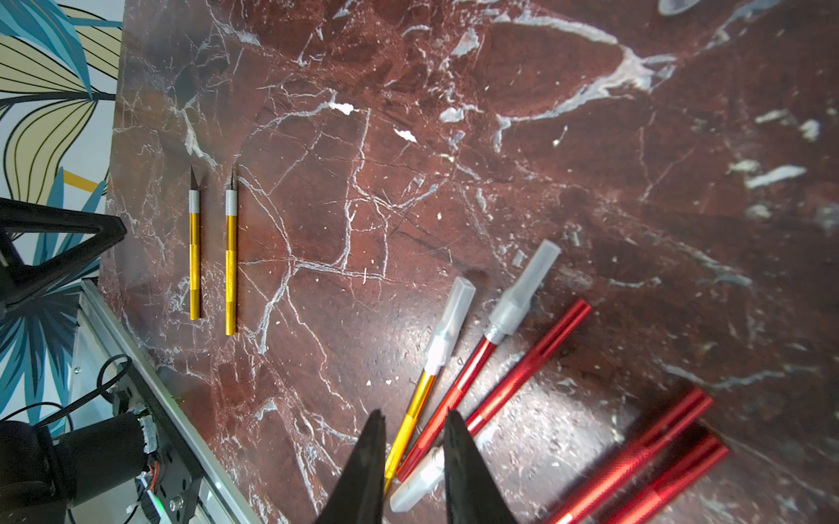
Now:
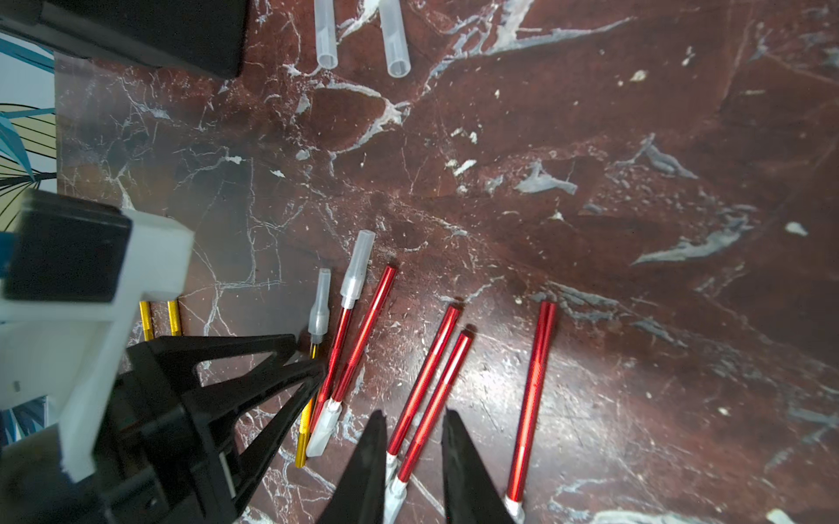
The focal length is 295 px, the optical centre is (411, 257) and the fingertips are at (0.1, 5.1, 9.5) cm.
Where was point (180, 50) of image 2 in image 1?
out of view
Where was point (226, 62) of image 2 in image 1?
out of view
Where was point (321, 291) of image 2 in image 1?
[454, 309]
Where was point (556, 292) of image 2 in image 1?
out of view
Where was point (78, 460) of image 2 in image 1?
out of view
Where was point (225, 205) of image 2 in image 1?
[318, 165]
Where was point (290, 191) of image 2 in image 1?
[422, 162]
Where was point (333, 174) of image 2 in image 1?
[499, 149]
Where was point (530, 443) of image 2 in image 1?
out of view
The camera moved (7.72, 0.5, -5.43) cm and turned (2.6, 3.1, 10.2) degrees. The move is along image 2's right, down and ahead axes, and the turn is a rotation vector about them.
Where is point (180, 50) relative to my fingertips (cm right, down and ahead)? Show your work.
Same point in image 1: out of view, so can't triangulate
Depth by eye ≈ 19.3 cm
Right of the camera ≈ -15.2 cm
Down from the camera ≈ -12.7 cm
From the fingertips = (right, down, depth) − fingertips = (-15.2, -12.7, 19.3) − (0.1, 5.1, 9.5) = (-15.3, -17.8, 9.8) cm
Would closing now pinch that exact spot? no
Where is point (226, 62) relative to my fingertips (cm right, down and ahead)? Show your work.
Same point in image 1: out of view, so can't triangulate
Depth by eye ≈ 21.8 cm
Right of the camera ≈ -13.7 cm
Down from the camera ≈ -13.5 cm
From the fingertips = (right, down, depth) − fingertips = (-13.7, -13.5, 21.8) − (0.1, 5.1, 9.5) = (-13.8, -18.6, 12.3) cm
Would closing now pinch that exact spot? no
